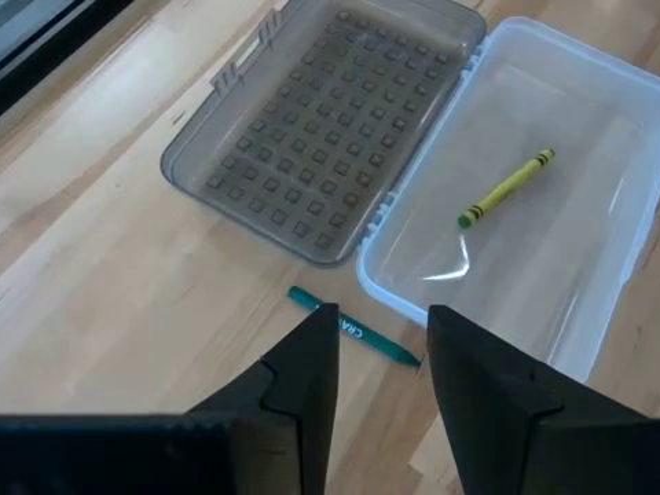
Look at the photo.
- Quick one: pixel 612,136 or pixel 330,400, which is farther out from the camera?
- Pixel 612,136.
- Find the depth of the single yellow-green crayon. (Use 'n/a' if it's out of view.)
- 0.282 m.
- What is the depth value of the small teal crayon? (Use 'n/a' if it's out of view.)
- 0.262 m.
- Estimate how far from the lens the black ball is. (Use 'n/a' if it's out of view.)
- n/a
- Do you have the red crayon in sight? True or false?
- False.
